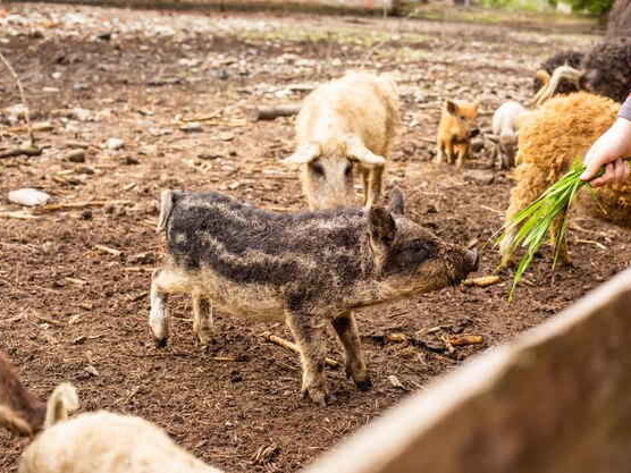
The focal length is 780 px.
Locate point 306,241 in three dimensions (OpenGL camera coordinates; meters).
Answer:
(-0.05, -0.03, -4.38)

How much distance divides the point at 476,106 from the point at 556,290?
414 cm

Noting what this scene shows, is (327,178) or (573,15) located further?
(573,15)

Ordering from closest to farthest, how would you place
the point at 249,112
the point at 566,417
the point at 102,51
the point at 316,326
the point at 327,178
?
the point at 566,417, the point at 316,326, the point at 327,178, the point at 249,112, the point at 102,51

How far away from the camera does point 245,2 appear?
2013 centimetres

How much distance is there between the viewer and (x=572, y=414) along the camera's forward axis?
1.01m

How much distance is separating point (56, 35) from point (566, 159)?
36.5ft

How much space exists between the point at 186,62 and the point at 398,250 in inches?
392

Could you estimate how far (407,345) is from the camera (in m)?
5.16

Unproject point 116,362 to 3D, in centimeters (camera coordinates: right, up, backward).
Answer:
(-121, -76, -474)

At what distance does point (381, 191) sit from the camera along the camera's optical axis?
768 centimetres

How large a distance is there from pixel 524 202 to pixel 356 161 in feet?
4.69

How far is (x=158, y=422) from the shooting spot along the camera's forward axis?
4.14 meters

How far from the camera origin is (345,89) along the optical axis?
24.9 feet

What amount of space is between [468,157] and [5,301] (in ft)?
19.3

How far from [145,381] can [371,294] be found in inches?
55.8

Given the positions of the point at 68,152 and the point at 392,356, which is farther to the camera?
the point at 68,152

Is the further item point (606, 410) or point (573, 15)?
point (573, 15)

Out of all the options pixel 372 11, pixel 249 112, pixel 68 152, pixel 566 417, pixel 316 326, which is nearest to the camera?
pixel 566 417

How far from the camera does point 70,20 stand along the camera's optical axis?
15800 millimetres

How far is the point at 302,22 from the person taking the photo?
63.8ft

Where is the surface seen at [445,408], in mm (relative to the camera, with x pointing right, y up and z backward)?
(145, -192, -871)

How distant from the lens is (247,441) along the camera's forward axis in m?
4.04
